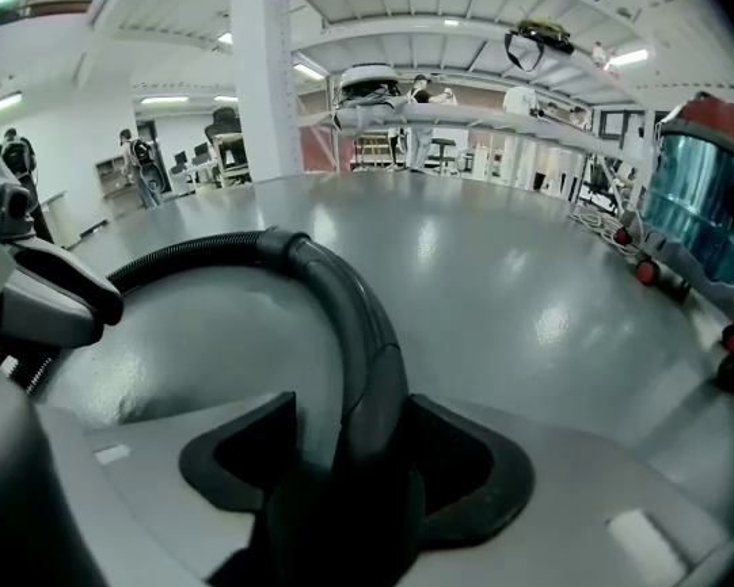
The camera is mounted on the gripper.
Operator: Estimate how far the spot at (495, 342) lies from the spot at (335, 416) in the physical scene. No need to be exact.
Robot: Approx. 5 inches
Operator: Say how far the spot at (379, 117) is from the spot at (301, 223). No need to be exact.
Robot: Approx. 33 inches
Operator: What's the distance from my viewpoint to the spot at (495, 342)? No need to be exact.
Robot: Approx. 6 inches
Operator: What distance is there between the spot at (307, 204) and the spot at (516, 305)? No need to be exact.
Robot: Approx. 19 inches
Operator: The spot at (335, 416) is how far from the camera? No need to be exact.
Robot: Approx. 4 inches
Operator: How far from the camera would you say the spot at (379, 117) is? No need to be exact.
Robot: Approx. 31 inches
